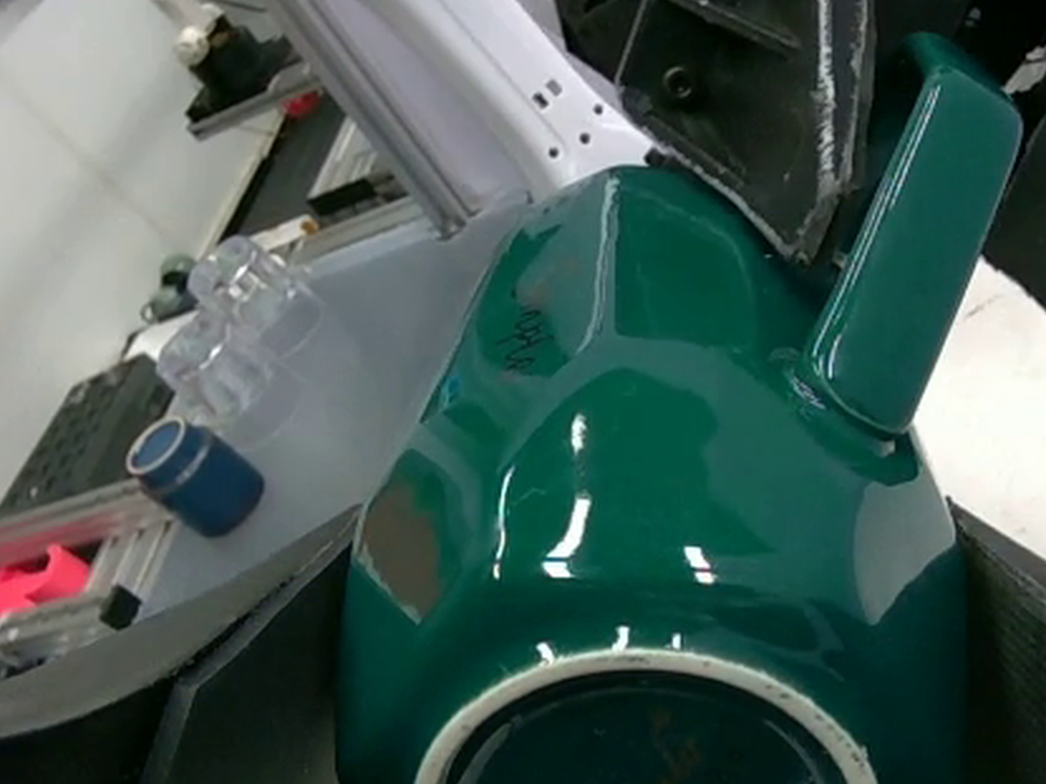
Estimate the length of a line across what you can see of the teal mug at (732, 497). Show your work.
True span ≈ 6.5 cm
Edges: (395, 468), (950, 517)
Span in the image = √((950 − 395)² + (517 − 468)²) = 557 px
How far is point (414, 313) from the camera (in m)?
0.857
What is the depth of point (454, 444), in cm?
10.8
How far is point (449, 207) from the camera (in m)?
0.891
